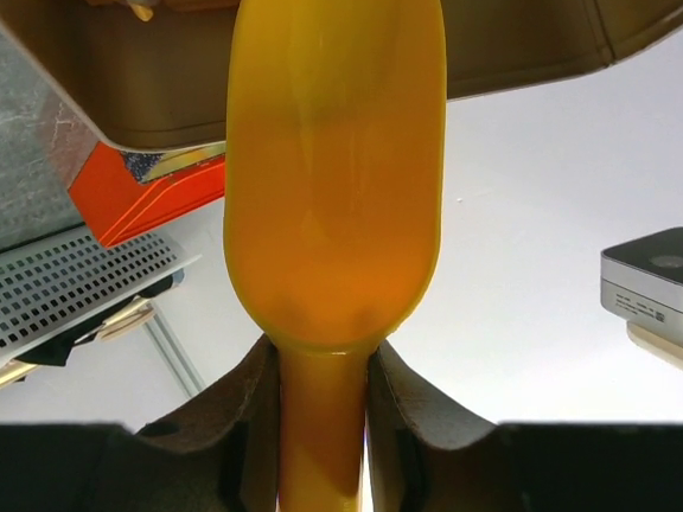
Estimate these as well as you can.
### How far off is the spot at pixel (600,368) from whoever took this picture?
21.6 inches

### Is the gap between the camera and the spot at pixel (168,197) smaller than 13 inches?
no

### Estimate how far from the lens the spot at pixel (214,465) is.
2.4 inches

